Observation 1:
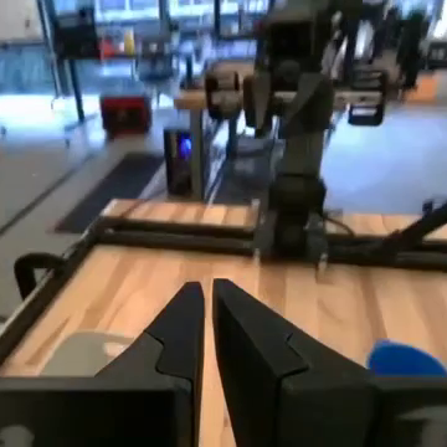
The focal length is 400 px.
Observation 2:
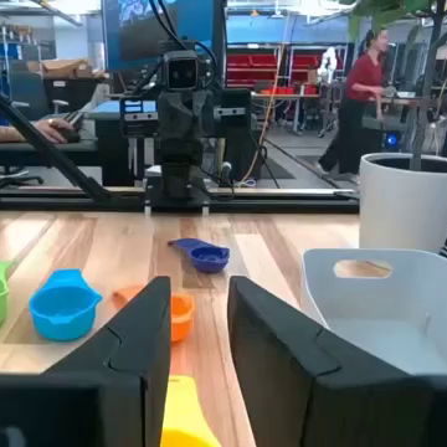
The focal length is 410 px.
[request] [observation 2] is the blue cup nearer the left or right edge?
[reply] Left
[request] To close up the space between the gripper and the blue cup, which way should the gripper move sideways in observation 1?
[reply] Right
